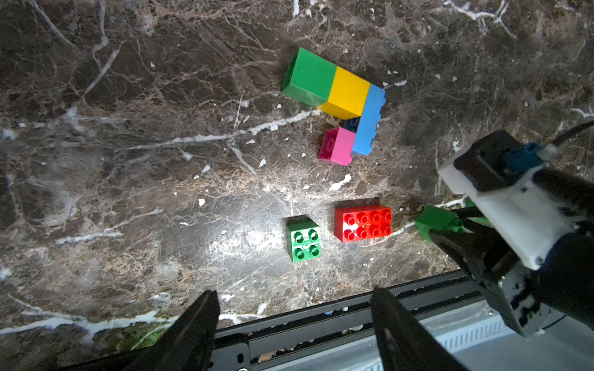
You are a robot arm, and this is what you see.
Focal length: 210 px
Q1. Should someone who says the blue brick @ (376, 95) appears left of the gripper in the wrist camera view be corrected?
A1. Yes

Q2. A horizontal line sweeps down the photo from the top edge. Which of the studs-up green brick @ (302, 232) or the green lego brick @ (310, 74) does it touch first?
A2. The green lego brick

